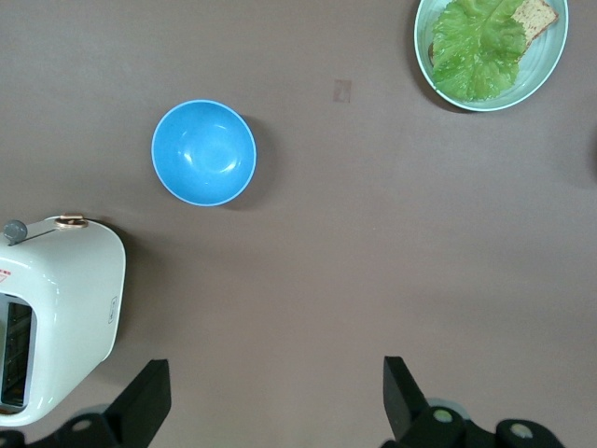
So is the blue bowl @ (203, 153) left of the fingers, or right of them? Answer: Left.
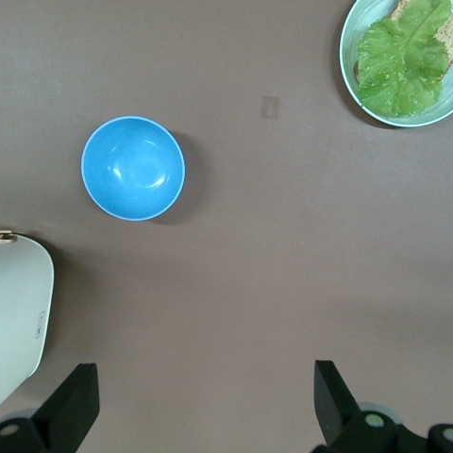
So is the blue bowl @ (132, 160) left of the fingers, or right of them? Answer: Left.
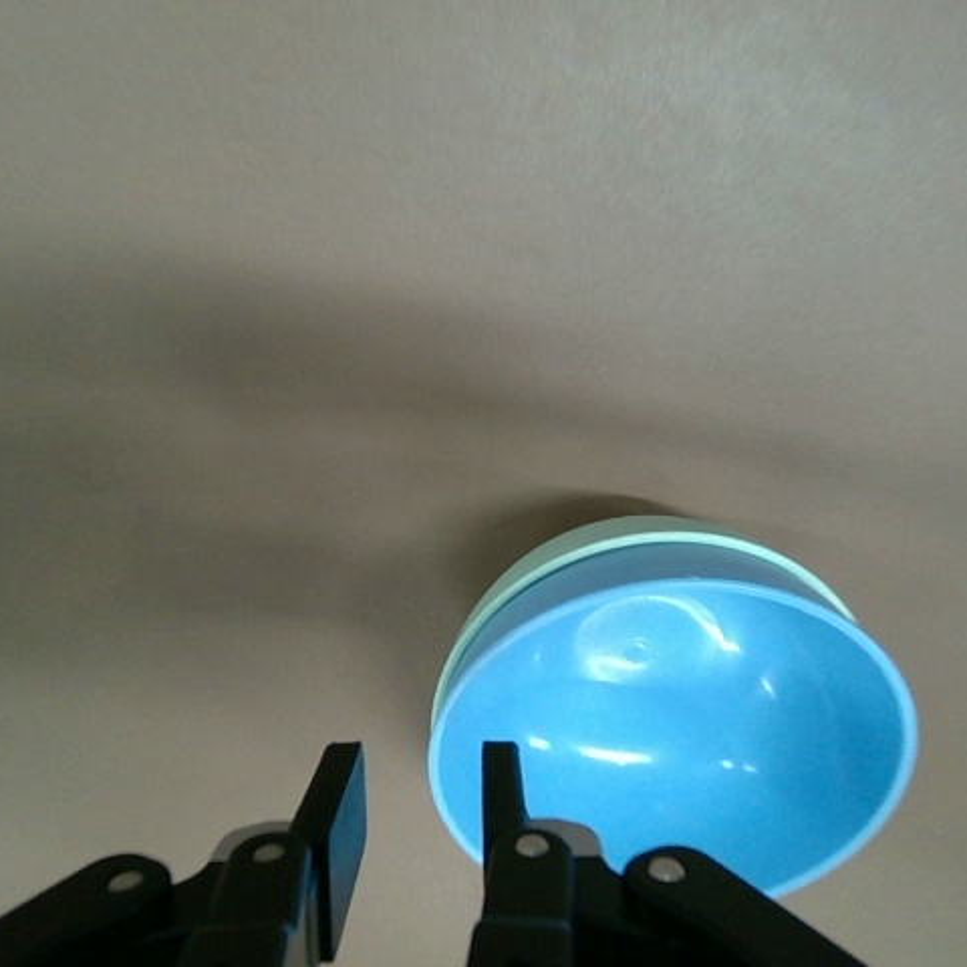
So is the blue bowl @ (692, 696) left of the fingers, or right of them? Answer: Right.
